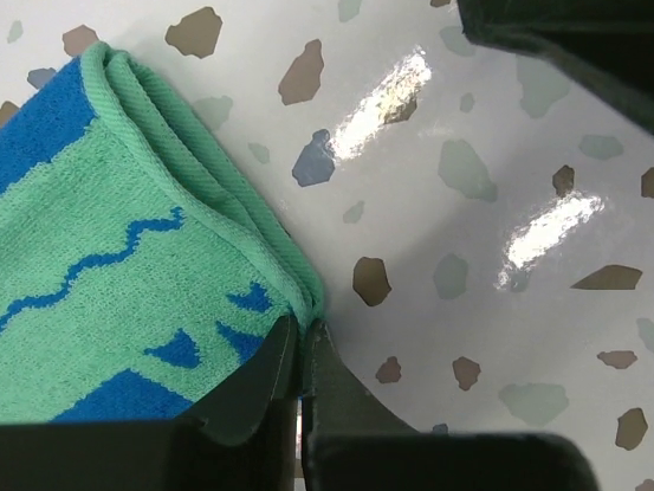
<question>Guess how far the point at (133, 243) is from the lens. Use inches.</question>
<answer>5.9 inches</answer>
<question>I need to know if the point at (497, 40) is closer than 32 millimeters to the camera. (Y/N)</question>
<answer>N</answer>
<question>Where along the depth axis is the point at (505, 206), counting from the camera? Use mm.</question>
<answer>136 millimeters</answer>
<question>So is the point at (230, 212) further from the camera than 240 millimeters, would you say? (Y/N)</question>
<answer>N</answer>
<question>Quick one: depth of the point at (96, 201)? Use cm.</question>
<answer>14.6 centimeters</answer>
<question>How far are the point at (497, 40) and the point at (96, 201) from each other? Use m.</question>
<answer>0.126 meters</answer>
